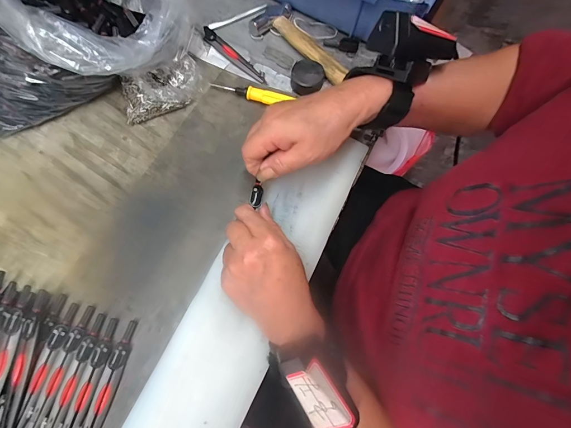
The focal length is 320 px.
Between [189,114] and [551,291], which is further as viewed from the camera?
[189,114]

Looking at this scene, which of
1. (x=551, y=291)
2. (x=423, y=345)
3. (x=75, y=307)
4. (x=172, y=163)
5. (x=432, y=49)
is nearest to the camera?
(x=551, y=291)

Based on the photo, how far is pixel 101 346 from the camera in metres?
0.29

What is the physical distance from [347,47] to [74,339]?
0.45 metres

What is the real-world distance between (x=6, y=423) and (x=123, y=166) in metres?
0.26

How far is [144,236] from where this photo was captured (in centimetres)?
33.8

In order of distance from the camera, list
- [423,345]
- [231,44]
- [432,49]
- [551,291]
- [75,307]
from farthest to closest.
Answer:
[231,44] > [75,307] > [432,49] > [423,345] > [551,291]

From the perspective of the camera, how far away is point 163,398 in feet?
0.94

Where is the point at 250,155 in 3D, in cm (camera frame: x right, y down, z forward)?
(-3.3, -5.3, 28.9)

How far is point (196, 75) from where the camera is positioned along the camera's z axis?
0.39 m

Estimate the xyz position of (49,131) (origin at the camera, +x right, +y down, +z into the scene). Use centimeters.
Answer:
(-27.3, -9.5, 35.6)

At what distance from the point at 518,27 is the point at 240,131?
58.31 inches

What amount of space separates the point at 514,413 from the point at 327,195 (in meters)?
0.23

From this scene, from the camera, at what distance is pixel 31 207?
0.33 meters

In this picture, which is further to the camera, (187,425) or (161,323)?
(161,323)

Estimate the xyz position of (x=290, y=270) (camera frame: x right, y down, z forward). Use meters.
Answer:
(0.003, 0.049, 0.282)

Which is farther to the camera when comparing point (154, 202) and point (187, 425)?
point (154, 202)

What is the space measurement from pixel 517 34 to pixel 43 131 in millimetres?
1644

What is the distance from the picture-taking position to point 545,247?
0.19 meters

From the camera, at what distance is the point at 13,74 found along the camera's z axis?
0.31 metres

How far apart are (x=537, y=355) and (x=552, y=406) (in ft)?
0.08

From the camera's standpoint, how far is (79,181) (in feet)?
1.13

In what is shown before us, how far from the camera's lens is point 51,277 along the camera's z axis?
315 mm
